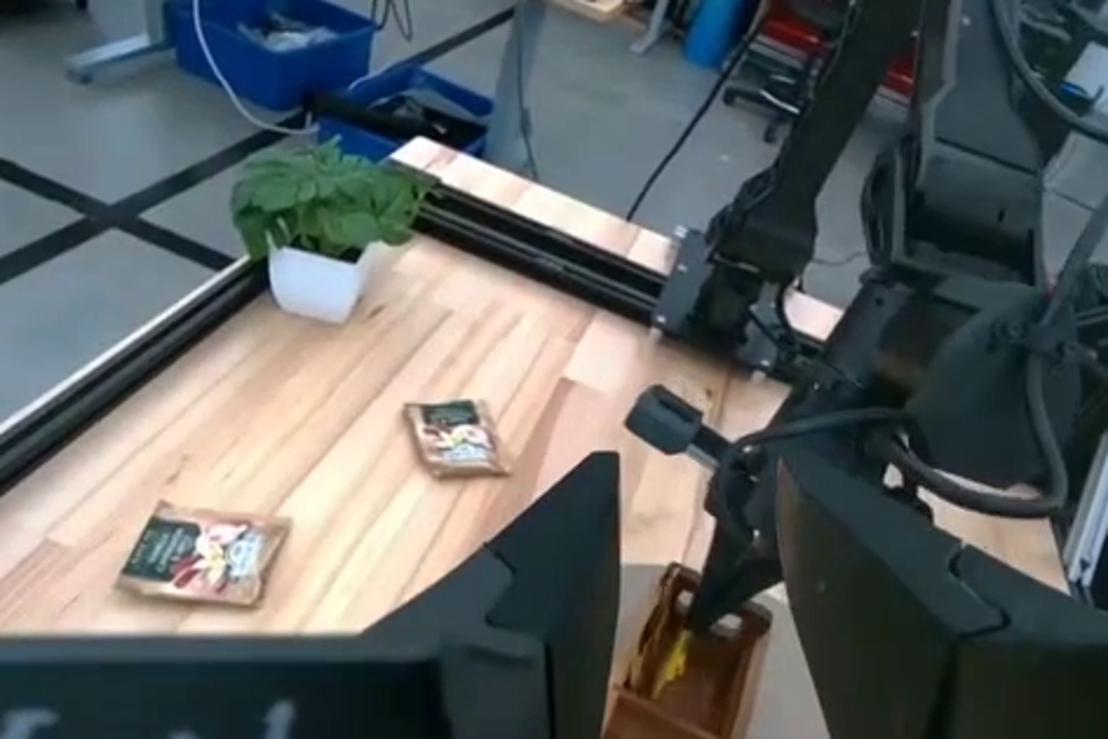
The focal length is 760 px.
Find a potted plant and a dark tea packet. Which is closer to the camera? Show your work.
Potted plant: pixel (327, 207), depth ≈ 53.7 cm
Dark tea packet: pixel (200, 559), depth ≈ 42.6 cm
Depths: 42.6 < 53.7
Closer: dark tea packet
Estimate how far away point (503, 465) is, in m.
0.552
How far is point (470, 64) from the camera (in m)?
3.241
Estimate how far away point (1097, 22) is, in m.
3.292
